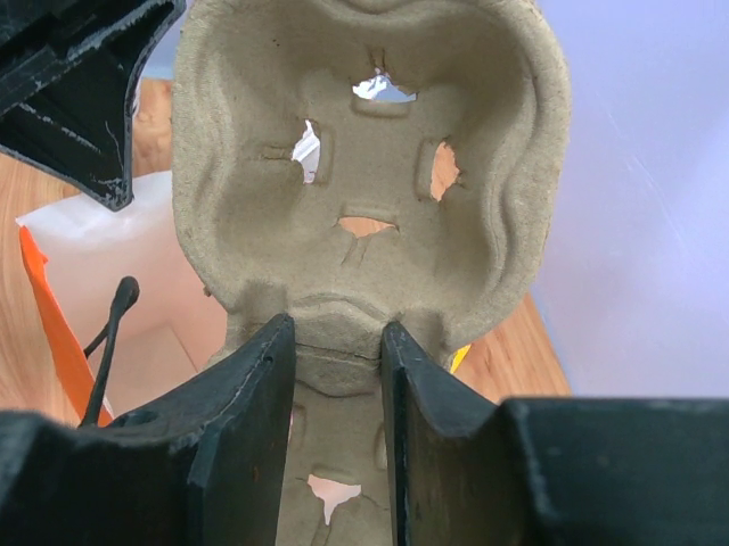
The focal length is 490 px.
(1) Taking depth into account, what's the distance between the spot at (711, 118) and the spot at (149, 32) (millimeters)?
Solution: 607 millimeters.
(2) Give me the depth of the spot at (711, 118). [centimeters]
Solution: 55.4 centimeters.
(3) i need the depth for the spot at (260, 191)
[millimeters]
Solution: 150 millimeters.
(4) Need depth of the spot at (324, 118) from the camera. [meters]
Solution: 0.159 meters.
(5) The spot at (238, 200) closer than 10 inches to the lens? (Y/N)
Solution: Y.
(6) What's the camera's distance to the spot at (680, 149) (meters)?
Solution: 0.583 meters.
